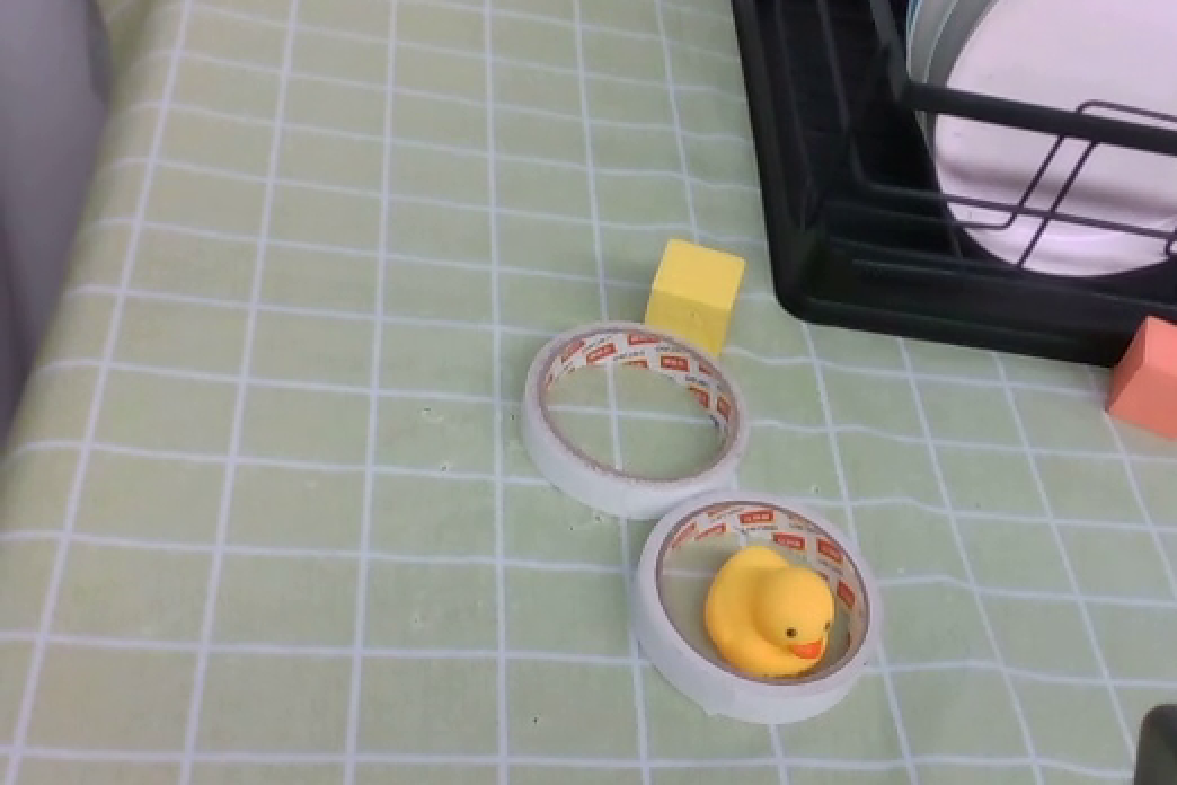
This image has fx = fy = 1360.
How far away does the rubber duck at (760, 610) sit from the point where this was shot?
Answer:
48.5 centimeters
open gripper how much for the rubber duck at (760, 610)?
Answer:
4.9 centimeters
